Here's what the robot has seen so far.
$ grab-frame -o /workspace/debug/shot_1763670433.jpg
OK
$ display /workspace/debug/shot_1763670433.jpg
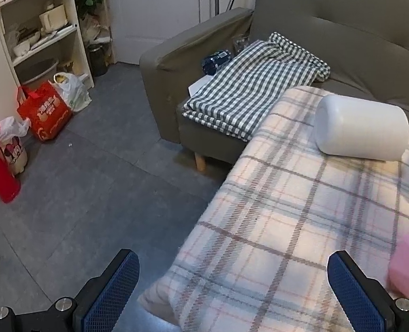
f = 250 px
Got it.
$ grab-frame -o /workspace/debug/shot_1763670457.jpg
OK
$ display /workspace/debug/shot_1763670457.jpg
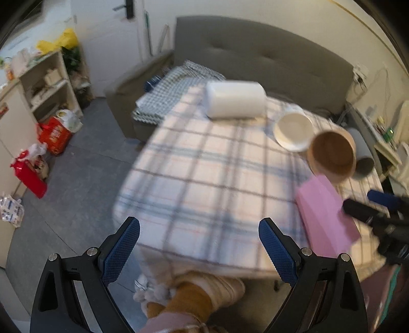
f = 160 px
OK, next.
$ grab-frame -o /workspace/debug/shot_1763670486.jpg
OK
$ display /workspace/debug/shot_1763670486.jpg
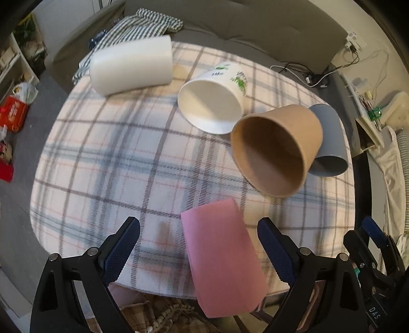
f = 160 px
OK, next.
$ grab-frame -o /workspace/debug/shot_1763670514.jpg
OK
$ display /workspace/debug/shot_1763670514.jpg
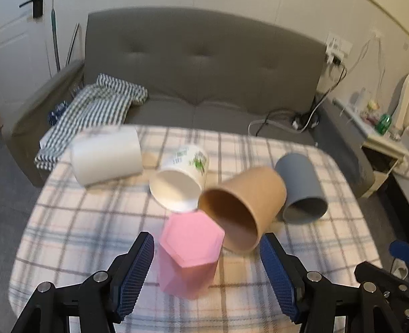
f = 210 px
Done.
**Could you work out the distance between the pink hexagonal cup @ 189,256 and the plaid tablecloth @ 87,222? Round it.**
My estimate is 0.18 m.

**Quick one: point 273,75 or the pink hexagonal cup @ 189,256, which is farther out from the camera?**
Point 273,75, it's more distant.

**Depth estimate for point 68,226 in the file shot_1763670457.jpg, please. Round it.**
It's roughly 0.62 m from the lens.

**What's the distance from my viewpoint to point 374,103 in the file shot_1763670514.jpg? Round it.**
Close to 0.93 m.

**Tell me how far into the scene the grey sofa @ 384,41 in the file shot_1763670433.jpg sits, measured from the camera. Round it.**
Approximately 0.63 m.

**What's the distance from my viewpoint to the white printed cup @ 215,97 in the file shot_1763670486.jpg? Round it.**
Roughly 0.14 m from the viewpoint.

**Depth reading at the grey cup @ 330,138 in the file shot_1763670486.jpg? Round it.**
Somewhere near 0.15 m.

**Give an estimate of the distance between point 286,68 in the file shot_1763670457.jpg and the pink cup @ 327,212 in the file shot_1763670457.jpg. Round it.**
That's roughly 0.91 m.

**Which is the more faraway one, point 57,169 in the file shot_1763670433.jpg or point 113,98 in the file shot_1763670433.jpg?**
That's point 113,98 in the file shot_1763670433.jpg.

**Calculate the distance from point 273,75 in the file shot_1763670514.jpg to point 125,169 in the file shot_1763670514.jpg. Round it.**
Looks like 0.84 m.

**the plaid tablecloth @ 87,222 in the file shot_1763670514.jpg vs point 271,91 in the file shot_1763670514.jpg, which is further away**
That's point 271,91 in the file shot_1763670514.jpg.

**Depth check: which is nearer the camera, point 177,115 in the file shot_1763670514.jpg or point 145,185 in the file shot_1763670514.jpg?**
It's point 145,185 in the file shot_1763670514.jpg.

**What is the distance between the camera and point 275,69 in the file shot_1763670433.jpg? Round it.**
Depth: 0.72 m.

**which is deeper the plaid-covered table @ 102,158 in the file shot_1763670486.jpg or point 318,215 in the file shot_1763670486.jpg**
Point 318,215 in the file shot_1763670486.jpg, by depth.

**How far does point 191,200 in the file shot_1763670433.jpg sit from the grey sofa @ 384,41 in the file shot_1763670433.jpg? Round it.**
Somewhere around 0.91 m.

